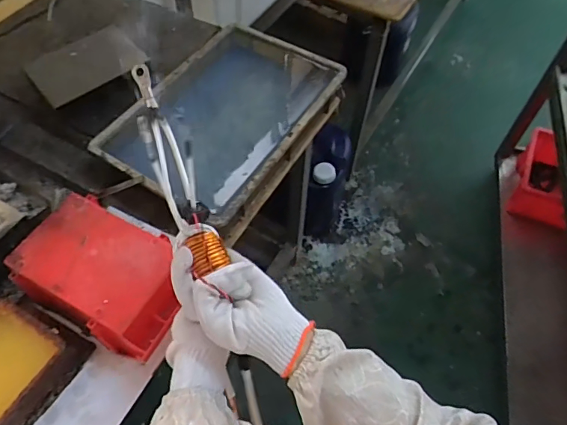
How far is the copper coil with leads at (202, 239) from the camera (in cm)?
48.7
